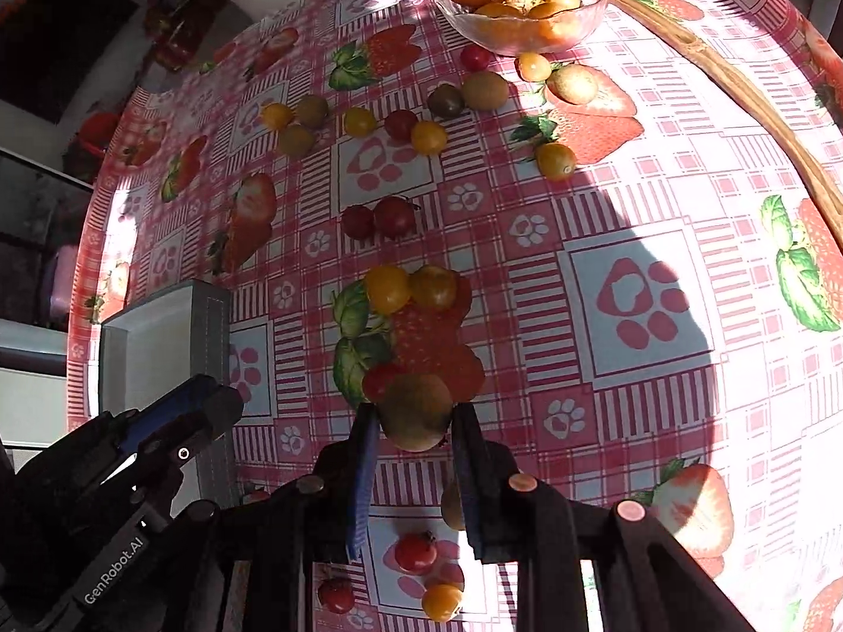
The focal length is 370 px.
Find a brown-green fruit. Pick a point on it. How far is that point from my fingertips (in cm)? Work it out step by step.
Where the fingertips would meet: pixel (416, 424), depth ≈ 12.9 cm
Brown-green fruit: pixel (416, 409), depth ≈ 11.4 cm
Ahead = object depth - fingertip depth = 11.4 - 12.9 = -1.5 cm
Right of the fingertips ≈ 0.0 cm
Down from the fingertips ≈ -0.9 cm
Total distance = sqrt(ahead^2 + right^2 + down^2) = sqrt((-1.5)^2 + 0.0^2 + (-0.9)^2) = 1.7 cm
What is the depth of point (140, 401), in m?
0.28
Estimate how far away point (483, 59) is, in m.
0.19
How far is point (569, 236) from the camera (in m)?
0.17
